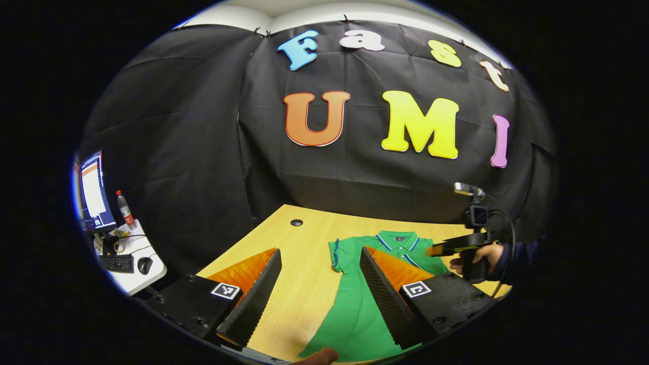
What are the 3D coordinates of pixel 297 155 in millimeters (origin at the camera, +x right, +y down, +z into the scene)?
(-116, -159, 720)

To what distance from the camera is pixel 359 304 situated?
0.278 meters

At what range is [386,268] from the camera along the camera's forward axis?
4.03 inches

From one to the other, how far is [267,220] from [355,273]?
0.431 meters

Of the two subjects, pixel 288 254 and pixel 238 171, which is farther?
pixel 238 171

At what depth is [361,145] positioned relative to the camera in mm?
633

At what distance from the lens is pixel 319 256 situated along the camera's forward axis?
0.455 m

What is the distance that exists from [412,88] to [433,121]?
0.186 meters

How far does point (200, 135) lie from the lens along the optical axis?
49.7cm

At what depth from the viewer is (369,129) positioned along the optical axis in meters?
0.608

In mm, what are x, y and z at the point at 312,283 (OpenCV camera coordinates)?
(-27, 280, 344)

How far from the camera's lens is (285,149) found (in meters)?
0.729

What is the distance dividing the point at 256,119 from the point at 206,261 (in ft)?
2.856

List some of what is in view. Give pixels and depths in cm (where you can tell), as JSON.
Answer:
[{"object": "desk", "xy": [299, 243], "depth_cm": 51.8}, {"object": "keyboard", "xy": [116, 263]}, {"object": "shirt", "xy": [365, 309]}, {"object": "unfolded sleeve", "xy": [337, 251], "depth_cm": 47.8}, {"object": "side table", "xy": [137, 266]}, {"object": "monitor", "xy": [91, 190]}]

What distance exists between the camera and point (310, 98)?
0.635m

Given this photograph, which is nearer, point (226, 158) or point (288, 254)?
point (288, 254)

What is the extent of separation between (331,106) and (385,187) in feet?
1.516

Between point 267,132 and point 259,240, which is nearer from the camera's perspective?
point 259,240
